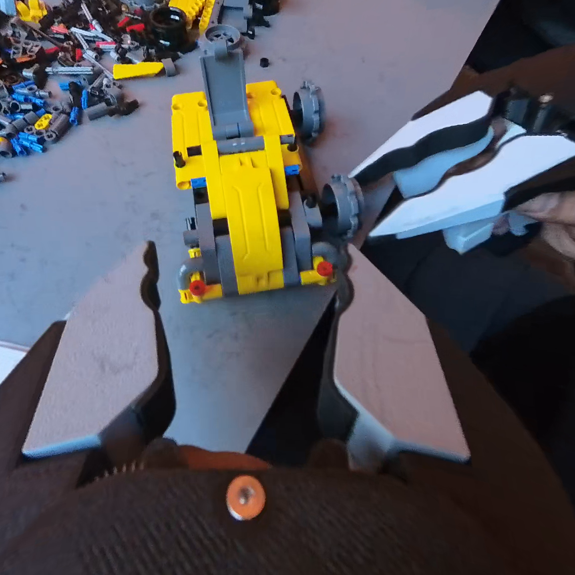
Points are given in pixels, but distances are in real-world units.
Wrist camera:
d(the point at (275, 130), the point at (220, 387)) = 0.14m
d(the point at (505, 228), the point at (94, 457)) = 0.27m
d(the point at (43, 63), the point at (275, 143)) = 0.22m
larger camera distance the point at (94, 457) or the point at (275, 130) = The point at (275, 130)
